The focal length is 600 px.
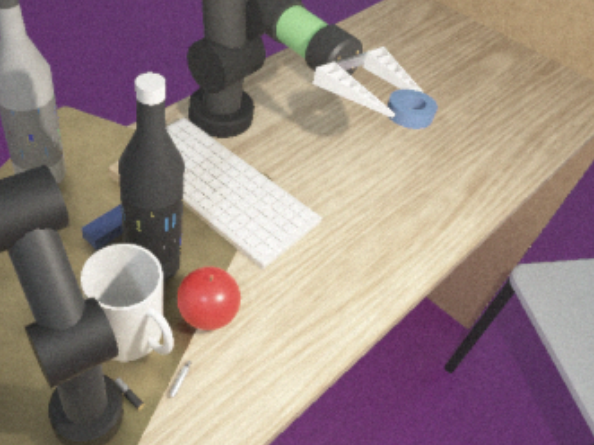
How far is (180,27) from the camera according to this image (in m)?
2.727

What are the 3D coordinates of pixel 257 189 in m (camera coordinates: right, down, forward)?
(-0.061, -0.051, 0.916)

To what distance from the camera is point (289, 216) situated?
0.891m

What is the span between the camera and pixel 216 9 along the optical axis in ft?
2.827

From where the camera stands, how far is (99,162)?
92.1cm

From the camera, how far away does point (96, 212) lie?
33.62 inches

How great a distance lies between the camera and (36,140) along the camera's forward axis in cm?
79.5

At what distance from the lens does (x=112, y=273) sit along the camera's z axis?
71.5cm

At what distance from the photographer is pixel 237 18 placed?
87.9 centimetres

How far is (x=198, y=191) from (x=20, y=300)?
0.298 meters

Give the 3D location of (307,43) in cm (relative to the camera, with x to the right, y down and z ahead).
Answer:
(1.4, -24.8, 84.3)

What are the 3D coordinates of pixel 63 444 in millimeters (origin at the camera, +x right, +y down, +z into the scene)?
(-252, 240, 633)

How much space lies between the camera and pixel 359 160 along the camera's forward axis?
102.3 centimetres

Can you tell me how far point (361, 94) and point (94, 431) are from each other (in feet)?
1.657

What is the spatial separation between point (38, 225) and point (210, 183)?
1.401ft
